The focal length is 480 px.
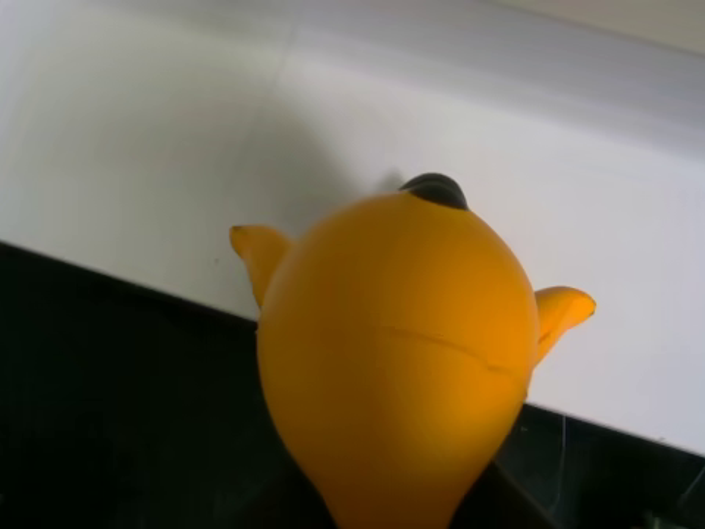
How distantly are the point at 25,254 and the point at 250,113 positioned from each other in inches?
4.87

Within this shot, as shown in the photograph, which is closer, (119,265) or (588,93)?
(119,265)

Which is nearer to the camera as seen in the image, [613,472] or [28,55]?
[28,55]

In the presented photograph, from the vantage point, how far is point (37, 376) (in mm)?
293

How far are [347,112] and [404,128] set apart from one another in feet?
0.10

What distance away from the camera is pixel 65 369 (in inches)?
11.58

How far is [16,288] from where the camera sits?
31.0cm

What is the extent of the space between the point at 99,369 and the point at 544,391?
25.6cm

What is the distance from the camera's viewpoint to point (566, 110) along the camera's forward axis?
0.775 feet

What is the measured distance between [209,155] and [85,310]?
0.497ft

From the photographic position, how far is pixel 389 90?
0.790 ft

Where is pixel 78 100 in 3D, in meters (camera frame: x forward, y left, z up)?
(0.241, 0.138, 0.083)

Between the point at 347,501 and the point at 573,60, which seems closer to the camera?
the point at 347,501

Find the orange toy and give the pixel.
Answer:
(400,366)

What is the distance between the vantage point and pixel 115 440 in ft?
0.92

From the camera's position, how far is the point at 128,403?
0.29 m

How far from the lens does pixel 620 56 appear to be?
0.25 m

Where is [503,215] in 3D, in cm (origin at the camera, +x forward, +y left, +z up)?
(21.9, -7.0, 2.3)
